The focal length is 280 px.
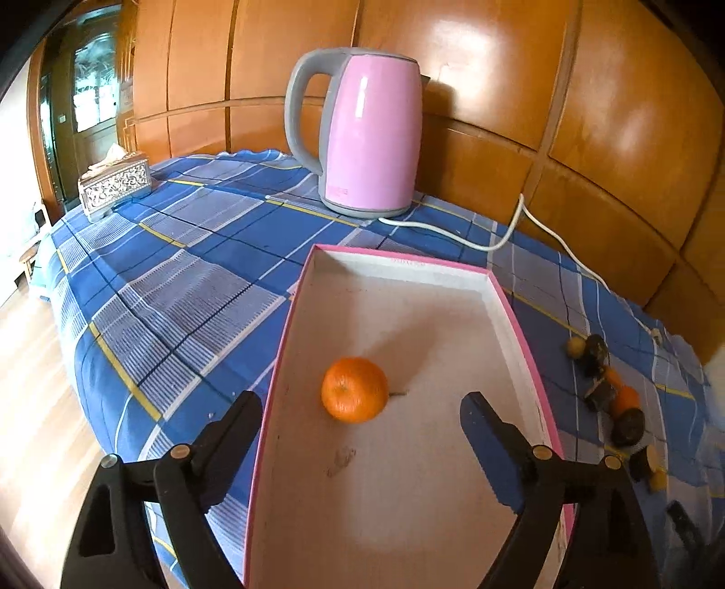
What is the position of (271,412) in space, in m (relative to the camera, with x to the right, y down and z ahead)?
(-0.051, 0.056, 0.149)

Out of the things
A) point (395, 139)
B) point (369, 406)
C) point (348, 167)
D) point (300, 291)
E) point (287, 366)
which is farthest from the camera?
point (348, 167)

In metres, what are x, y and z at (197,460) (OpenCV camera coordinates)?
(-0.047, 0.042, 0.063)

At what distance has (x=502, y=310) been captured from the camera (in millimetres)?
238

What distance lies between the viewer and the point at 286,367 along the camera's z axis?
7.13 inches

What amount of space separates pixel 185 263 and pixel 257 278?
0.104m

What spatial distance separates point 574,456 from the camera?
165mm

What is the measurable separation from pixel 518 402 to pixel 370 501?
0.141 meters

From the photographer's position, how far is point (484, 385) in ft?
0.664

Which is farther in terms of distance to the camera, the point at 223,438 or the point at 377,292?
the point at 377,292

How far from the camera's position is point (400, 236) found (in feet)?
1.149

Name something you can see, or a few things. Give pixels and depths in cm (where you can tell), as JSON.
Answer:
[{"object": "shallow box", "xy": [483, 332], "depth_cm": 24.4}, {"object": "blue checked cloth", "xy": [190, 272], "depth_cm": 26.4}, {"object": "orange", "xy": [355, 390], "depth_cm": 15.3}, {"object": "pink kettle", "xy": [363, 131], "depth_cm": 29.5}, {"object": "tissue box", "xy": [116, 183]}]

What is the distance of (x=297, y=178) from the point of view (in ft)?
1.559

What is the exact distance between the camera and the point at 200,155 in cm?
63.1

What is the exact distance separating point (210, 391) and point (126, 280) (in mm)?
206

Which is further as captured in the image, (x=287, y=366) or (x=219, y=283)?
(x=219, y=283)

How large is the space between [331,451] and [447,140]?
51.4 cm

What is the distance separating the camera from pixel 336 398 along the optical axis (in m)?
0.155
